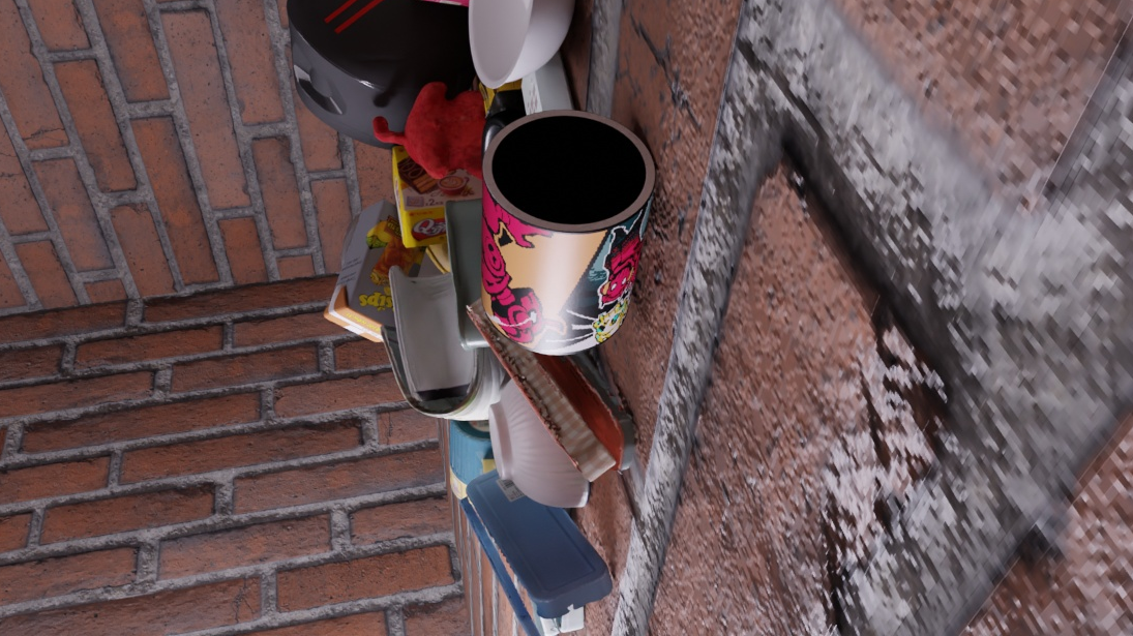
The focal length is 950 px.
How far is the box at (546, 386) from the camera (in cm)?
62.3
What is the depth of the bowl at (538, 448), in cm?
73.8
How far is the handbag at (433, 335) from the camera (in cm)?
89.9
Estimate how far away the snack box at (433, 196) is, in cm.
91.7
